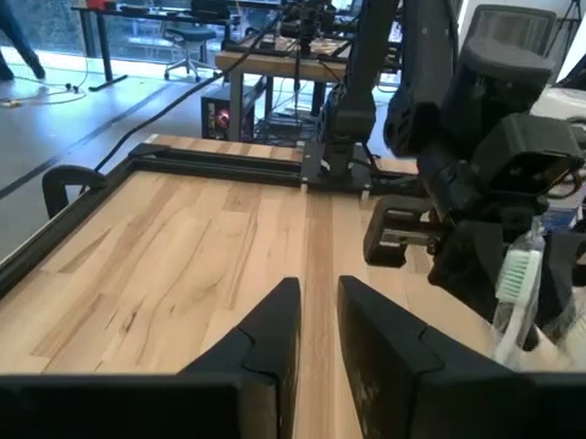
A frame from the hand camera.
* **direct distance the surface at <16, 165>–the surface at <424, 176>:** 3.04 metres
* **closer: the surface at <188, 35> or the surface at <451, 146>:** The surface at <451, 146>
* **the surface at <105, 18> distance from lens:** 4.41 metres
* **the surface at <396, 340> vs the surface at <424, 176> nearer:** The surface at <396, 340>
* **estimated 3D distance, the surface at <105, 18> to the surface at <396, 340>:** 5.36 metres
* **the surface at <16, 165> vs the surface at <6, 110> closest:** The surface at <16, 165>
